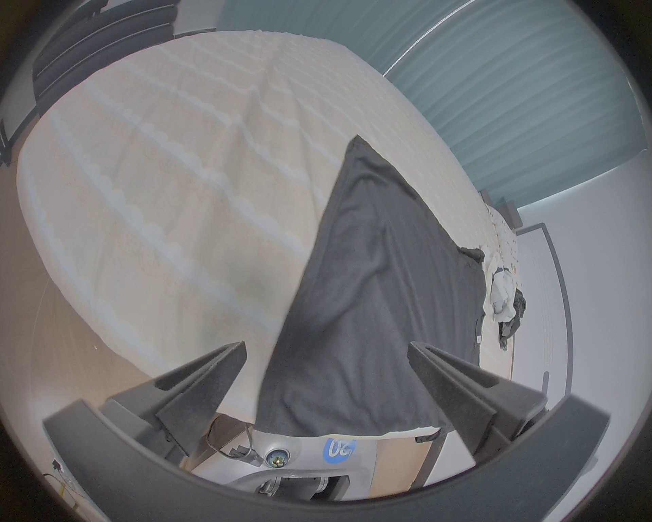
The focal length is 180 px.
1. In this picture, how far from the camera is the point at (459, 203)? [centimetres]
57.3 centimetres.
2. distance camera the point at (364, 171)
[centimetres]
24.8 centimetres.
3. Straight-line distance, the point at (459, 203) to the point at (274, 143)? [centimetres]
71.3 centimetres.
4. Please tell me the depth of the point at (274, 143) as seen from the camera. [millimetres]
191 millimetres.
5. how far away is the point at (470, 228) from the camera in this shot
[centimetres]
57.1 centimetres.
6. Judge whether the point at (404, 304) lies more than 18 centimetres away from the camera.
Yes.
